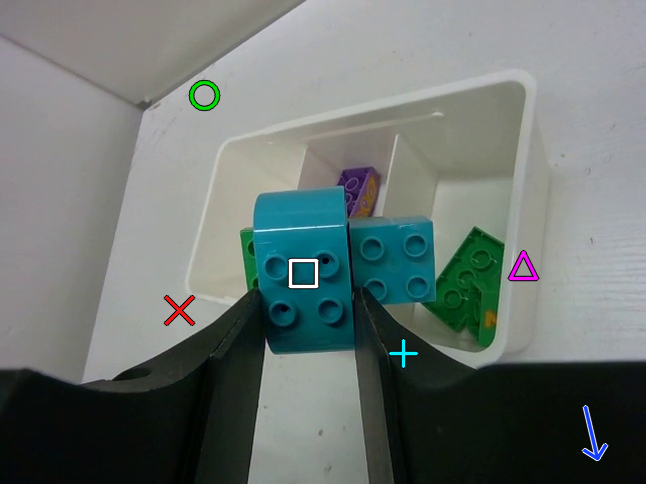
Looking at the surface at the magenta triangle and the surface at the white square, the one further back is the surface at the magenta triangle.
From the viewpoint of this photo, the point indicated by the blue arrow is 2.9 cm away.
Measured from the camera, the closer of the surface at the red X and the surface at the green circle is the surface at the red X.
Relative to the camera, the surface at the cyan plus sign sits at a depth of 8.5 cm.
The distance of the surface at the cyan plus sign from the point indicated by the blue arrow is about 5.7 cm.
